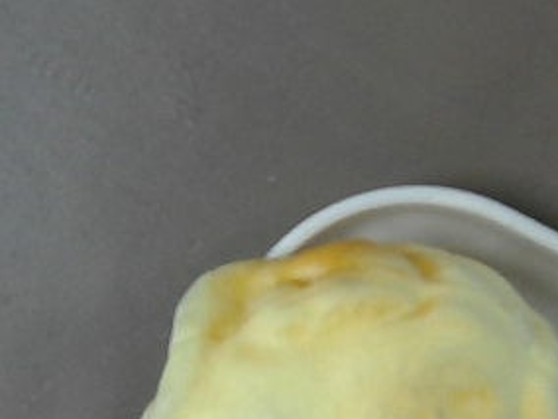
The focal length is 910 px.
Give me the depth of pixel 105,345.
1: 9.1 centimetres
2: 18.0 centimetres
Answer: 2
Tell me the distance from the viewpoint to pixel 425,136.
1: 11.8 centimetres
2: 17.0 centimetres
Answer: 2
Tell me the distance from the viewpoint to pixel 199,323.
1: 14.4 centimetres
2: 23.4 centimetres
Answer: 1
